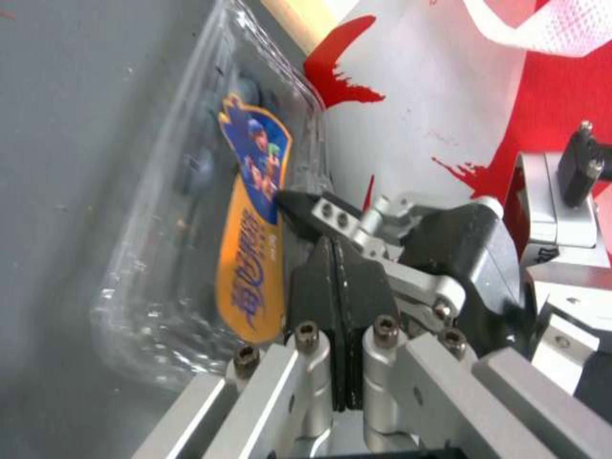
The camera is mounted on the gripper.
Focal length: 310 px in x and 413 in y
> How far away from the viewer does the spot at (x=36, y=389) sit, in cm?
Roughly 9.1 cm from the viewpoint.
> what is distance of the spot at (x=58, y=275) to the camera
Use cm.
I'd estimate 10.5 cm.
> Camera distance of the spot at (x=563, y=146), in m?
It's about 0.163 m away.
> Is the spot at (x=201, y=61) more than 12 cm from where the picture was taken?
yes
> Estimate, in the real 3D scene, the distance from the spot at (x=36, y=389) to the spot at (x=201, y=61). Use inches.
About 6.5 in, straight-line.
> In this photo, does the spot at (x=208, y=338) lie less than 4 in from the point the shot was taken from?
no
